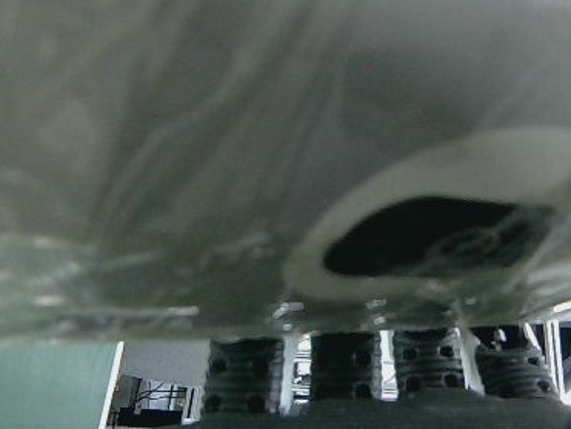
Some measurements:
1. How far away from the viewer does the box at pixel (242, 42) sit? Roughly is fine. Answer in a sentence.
Its depth is about 3 inches.
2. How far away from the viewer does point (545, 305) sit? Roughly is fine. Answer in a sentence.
Its depth is about 6 inches.
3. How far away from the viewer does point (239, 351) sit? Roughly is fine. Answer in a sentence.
Its depth is about 7 inches.
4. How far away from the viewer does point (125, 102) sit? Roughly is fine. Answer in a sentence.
Its depth is about 4 inches.
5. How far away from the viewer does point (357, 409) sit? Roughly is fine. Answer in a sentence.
Its depth is about 6 inches.
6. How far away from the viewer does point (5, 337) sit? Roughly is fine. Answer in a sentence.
Its depth is about 6 inches.
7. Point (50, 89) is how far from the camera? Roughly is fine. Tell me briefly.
Looks like 4 inches.
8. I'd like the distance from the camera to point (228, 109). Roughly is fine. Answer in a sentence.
I'd estimate 4 inches.
